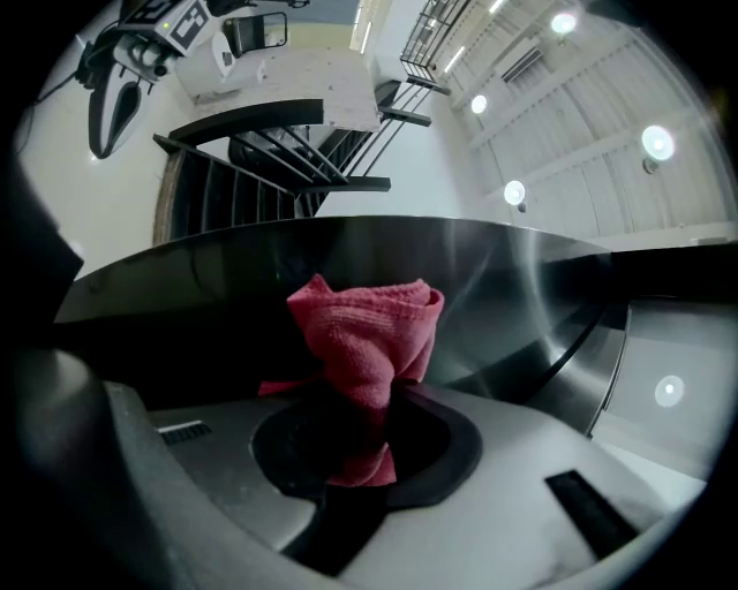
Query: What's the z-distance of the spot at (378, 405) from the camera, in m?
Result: approx. 0.078 meters
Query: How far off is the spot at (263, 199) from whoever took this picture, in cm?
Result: approx. 161.4 centimeters
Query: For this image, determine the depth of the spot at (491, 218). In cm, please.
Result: approx. 380.9 centimeters
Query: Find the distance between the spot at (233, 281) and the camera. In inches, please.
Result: approx. 3.8 inches
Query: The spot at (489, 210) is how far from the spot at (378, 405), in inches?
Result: approx. 208.1 inches
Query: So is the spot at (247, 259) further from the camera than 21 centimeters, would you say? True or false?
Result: false
